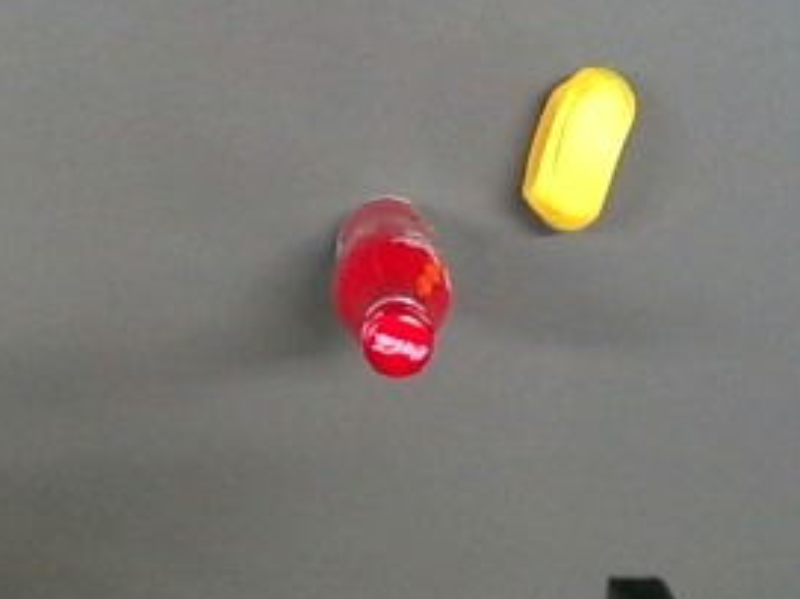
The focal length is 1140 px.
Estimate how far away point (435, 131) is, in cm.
60.5
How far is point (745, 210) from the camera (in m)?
0.61
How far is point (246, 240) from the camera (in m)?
0.61
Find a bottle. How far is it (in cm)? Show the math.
Pixel: (391, 269)
Edge pixels: (335, 287), (450, 287)
Apparent size = 450 - 335 = 115 px
Actual size ≈ 5.1 cm
Depth = focal length · actual size / apparent size = 1140 · 5.1 / 115 = 50.6 cm
